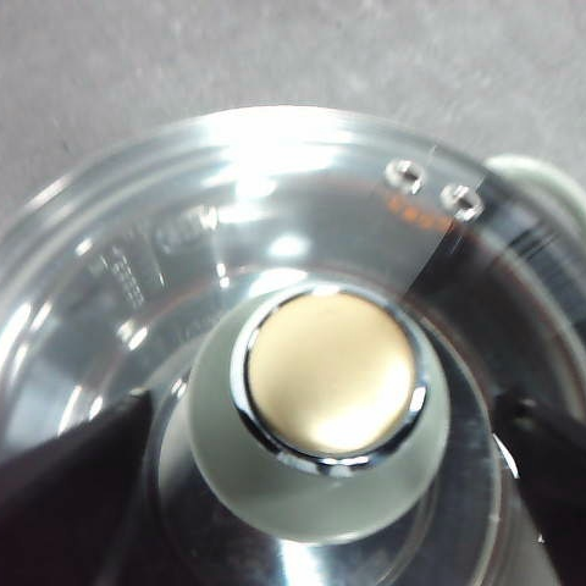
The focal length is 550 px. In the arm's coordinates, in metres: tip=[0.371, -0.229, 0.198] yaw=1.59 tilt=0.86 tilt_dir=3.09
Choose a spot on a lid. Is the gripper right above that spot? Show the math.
Lid: pixel (172, 233)
Spot straight below the gripper: (326, 405)
Offset right in the image ≈ -0.054 m
Offset up in the image ≈ 0.083 m
Image right, in the arm's axes = (cos(yaw), sin(yaw)) = (cos(1.59), sin(1.59)) = (-0.019, 1.000)
Image up, in the arm's axes = (-sin(yaw), cos(yaw)) = (-1.000, -0.019)
Move = offset right * image right + offset up * image up = -0.054 * (-0.019, 1.000) + 0.083 * (-1.000, -0.019) = (-0.082, -0.056) m
Target = tip + move = (0.371, -0.229) + (-0.082, -0.056) = (0.289, -0.285) m
Length of the move = sqrt((-0.082)^2 + (-0.056)^2) = 0.099 m
Lined up (within 0.02 m)? 0.099 >= 0.02, so no
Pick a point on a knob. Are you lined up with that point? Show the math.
Knob: pixel (330, 372)
Spot straight below the gripper: (326, 405)
Offset right in the image ≈ 0.000 m
Offset up in the image ≈ 0.005 m
Image right, in the arm's axes = (cos(yaw), sin(yaw)) = (cos(1.59), sin(1.59)) = (-0.019, 1.000)
Image up, in the arm's axes = (-sin(yaw), cos(yaw)) = (-1.000, -0.019)
Move = offset right * image right + offset up * image up = 0.000 * (-0.019, 1.000) + 0.005 * (-1.000, -0.019) = (-0.005, 0.000) m
Target = tip + move = (0.371, -0.229) + (-0.005, 0.000) = (0.366, -0.229) m
Length of the move = sqrt((-0.005)^2 + 0.000^2) = 0.005 m
Lined up (within 0.02 m)? 0.005 < 0.02, so yes
